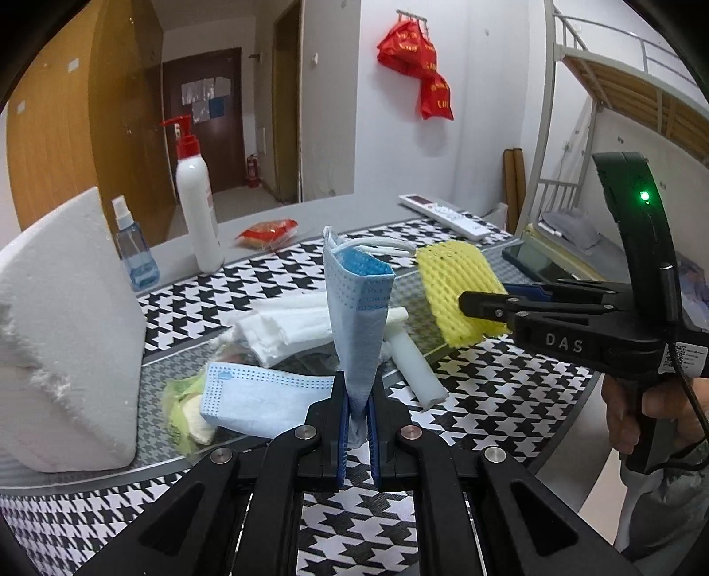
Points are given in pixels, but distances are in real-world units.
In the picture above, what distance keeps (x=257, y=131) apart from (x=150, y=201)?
176.3cm

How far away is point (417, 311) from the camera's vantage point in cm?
26.7

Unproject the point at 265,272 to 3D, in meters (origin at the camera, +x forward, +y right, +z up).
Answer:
(0.311, -0.108, 0.042)

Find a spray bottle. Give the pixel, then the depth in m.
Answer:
(133, 253), 0.257 m

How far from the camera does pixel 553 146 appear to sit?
1.434m

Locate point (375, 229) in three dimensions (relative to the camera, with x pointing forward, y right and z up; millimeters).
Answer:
(406, 29, 121)

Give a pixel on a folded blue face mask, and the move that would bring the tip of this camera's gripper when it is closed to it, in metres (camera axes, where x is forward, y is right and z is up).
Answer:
(357, 310), offset (-0.052, 0.000, 0.034)

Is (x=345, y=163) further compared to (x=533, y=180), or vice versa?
(x=345, y=163)

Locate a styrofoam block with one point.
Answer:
(67, 332)

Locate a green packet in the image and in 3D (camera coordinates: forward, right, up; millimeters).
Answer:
(186,408), at (136, -104, -61)

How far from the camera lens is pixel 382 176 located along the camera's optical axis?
1354 millimetres

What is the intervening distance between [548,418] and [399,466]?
18.1 centimetres

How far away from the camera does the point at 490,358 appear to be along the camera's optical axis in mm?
221

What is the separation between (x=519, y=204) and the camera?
1896 mm

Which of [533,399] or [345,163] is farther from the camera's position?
[345,163]

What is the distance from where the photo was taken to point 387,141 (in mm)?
1233

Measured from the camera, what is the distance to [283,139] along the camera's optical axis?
224.4 cm

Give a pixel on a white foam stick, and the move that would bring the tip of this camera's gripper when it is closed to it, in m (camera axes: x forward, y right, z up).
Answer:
[412, 363], offset (0.073, 0.043, -0.008)

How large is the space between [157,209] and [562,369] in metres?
2.744

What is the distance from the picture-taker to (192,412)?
0.446ft

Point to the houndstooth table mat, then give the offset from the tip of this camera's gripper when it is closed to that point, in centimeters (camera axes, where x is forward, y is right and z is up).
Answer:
(488, 390), offset (6.4, 10.6, -3.2)

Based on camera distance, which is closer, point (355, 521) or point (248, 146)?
point (355, 521)

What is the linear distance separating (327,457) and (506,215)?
2.311 metres
